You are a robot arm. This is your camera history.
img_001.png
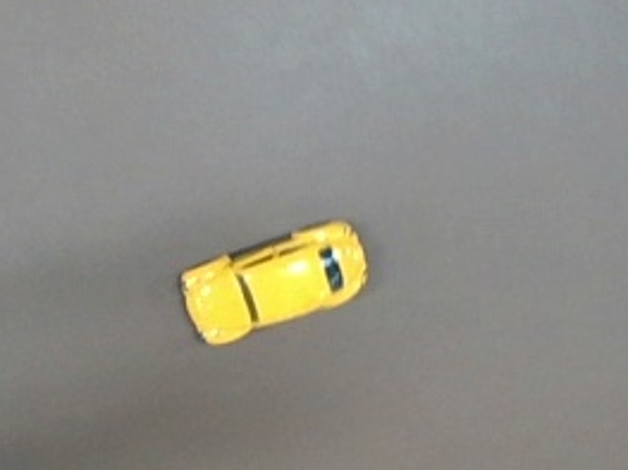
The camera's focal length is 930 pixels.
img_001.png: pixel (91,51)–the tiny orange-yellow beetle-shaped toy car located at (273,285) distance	17.0cm
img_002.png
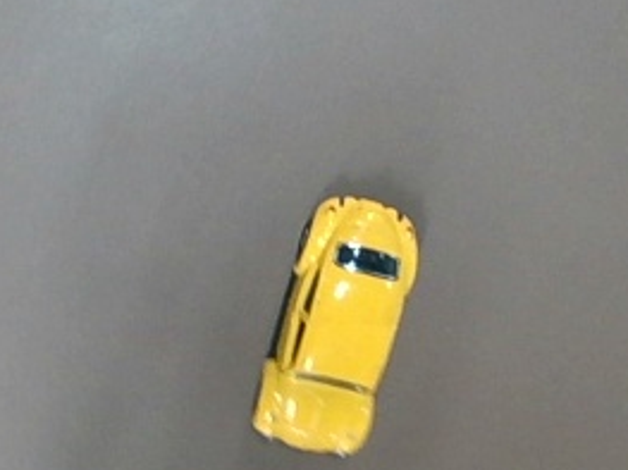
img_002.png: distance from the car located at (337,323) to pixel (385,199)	5.9cm
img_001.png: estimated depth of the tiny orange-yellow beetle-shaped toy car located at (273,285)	52.6cm
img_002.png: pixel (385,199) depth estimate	39.0cm
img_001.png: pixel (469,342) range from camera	56.3cm
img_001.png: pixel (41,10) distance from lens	52.9cm
